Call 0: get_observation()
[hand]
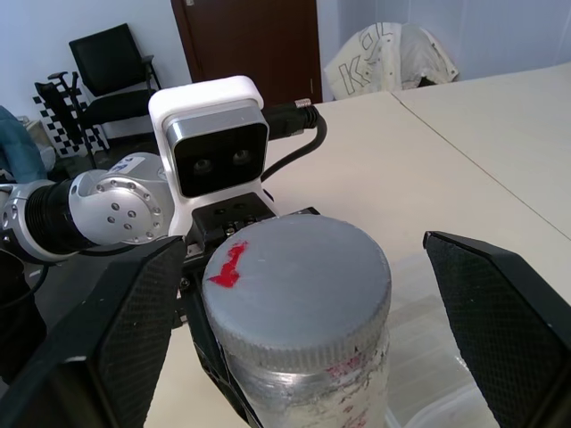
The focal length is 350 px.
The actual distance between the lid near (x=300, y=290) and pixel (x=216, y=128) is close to 3.4 inches.
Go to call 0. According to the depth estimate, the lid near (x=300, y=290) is 3.4 inches from the camera.
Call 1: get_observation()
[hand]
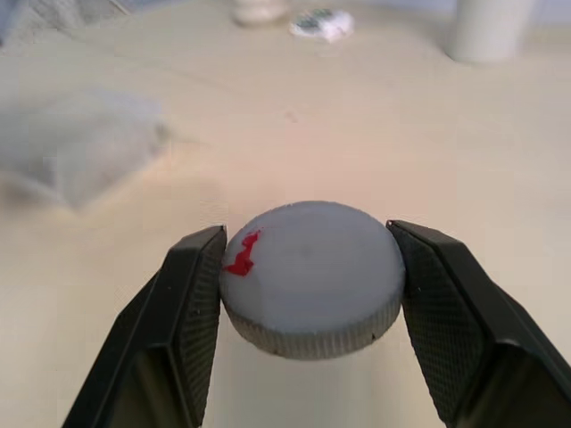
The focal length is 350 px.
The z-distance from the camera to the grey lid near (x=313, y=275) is 3.3 inches.
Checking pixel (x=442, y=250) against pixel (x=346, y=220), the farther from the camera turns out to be pixel (x=346, y=220).
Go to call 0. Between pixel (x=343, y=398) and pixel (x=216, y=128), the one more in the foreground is pixel (x=343, y=398).
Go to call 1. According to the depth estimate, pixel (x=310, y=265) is 3.4 inches from the camera.
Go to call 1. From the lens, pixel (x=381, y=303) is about 3.0 inches away.
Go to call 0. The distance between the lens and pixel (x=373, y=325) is 3.2 inches.
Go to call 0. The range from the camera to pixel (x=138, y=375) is 2.7 inches.
